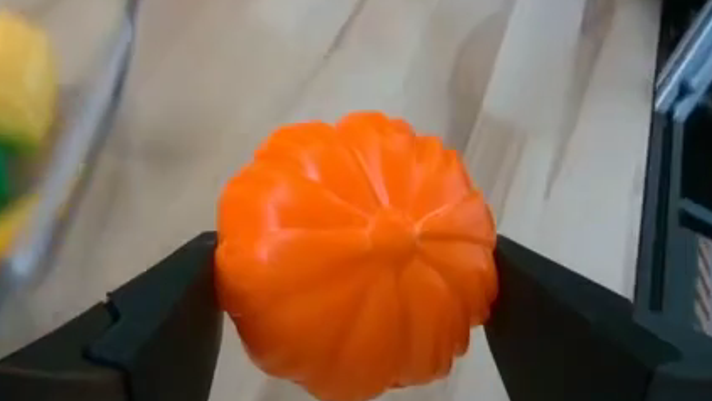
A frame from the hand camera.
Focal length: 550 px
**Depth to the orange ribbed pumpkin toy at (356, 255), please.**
Approximately 8.1 centimetres

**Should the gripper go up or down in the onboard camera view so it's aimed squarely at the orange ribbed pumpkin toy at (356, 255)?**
Up

